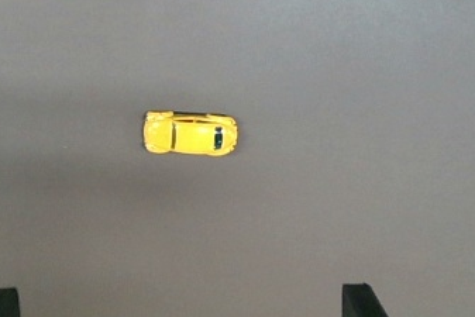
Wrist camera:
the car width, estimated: 1.7 inches
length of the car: 4.0 inches
